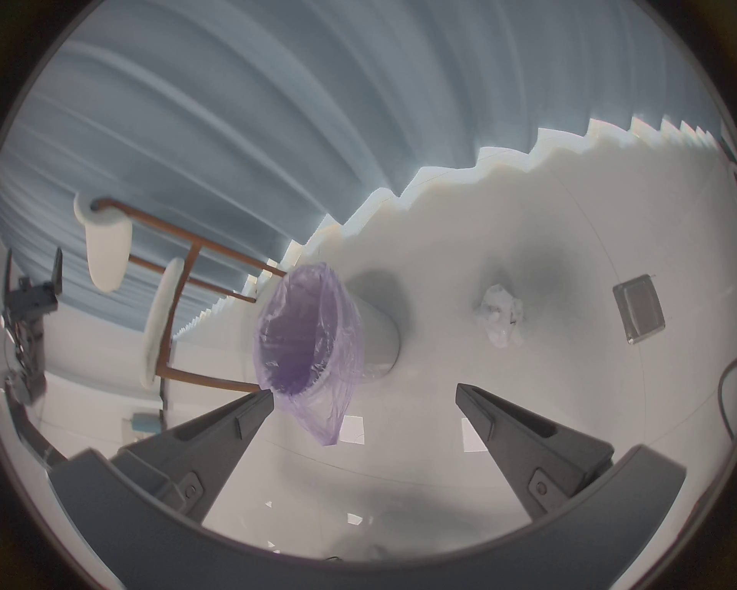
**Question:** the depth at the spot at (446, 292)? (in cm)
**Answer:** 44 centimeters or so.

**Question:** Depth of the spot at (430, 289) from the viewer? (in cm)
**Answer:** The camera is 46 centimeters from the spot at (430, 289).

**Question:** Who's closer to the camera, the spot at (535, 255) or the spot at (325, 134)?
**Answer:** The spot at (535, 255) is nearer the lens.

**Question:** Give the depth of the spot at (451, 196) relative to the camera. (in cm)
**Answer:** 50 centimeters or so.

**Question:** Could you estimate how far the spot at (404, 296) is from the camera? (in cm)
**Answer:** I'd estimate 49 centimeters.

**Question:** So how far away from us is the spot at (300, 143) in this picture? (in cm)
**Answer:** It's 42 centimeters away.

